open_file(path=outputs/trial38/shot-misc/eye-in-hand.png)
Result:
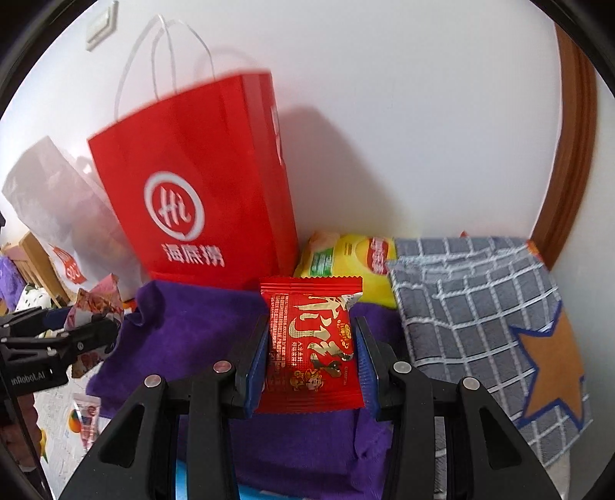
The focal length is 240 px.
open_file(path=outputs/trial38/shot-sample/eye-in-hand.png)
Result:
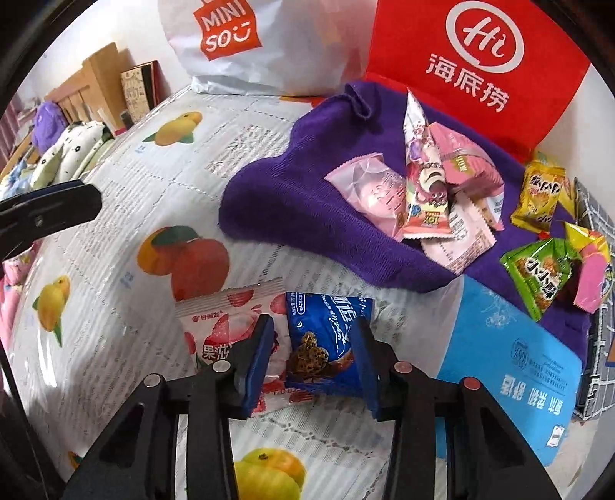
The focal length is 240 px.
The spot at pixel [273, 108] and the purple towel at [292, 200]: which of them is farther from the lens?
spot at pixel [273, 108]
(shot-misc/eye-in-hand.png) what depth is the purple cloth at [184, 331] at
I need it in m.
0.275
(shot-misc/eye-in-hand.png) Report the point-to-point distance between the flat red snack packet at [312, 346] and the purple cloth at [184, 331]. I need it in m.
0.252
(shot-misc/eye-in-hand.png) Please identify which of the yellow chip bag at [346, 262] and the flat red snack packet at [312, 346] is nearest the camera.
flat red snack packet
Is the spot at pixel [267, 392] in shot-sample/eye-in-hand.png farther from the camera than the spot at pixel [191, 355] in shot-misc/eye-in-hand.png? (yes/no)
No
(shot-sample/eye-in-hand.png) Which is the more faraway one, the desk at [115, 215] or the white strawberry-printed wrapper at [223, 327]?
desk
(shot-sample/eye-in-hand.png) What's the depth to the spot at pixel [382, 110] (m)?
0.222
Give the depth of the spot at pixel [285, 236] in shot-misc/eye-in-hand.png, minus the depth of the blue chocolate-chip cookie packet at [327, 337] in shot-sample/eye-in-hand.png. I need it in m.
0.166
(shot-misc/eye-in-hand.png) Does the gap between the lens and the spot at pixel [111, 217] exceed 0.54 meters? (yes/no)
No
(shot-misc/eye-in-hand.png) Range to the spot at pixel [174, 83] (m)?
0.219
